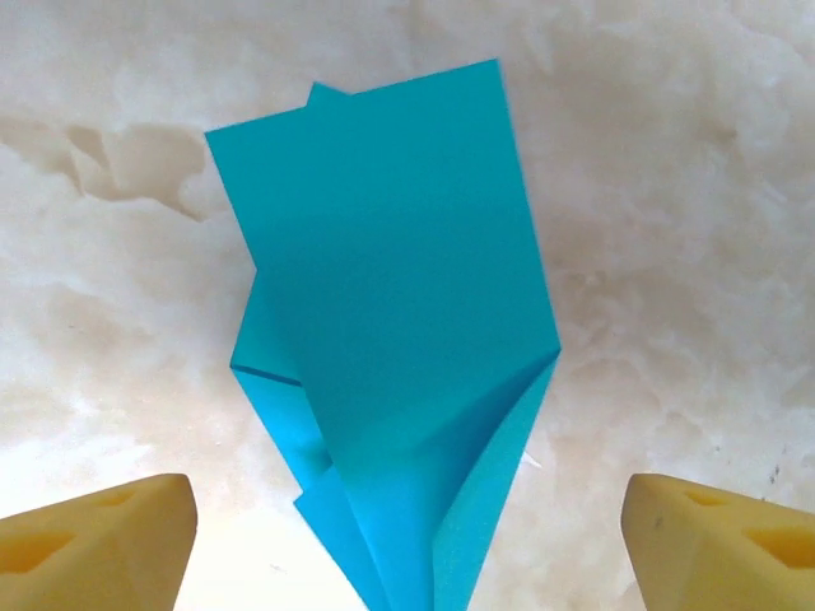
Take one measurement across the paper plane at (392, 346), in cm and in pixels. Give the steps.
Physical span: about 11.2 cm
Edge pixels: (232, 369), (555, 324)
Apparent span = sqrt((555 - 232)^2 + (369 - 324)^2) = 326 px
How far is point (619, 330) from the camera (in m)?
0.19
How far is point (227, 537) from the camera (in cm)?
16.1
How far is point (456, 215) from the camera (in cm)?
14.6
